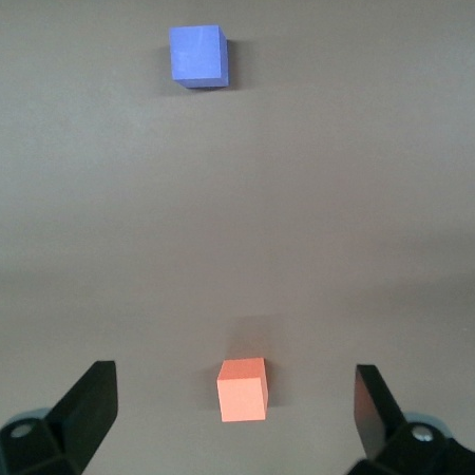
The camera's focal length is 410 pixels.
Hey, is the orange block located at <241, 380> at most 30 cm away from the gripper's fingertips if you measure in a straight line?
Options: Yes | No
No
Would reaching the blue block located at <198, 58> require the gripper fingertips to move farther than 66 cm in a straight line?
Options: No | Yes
No
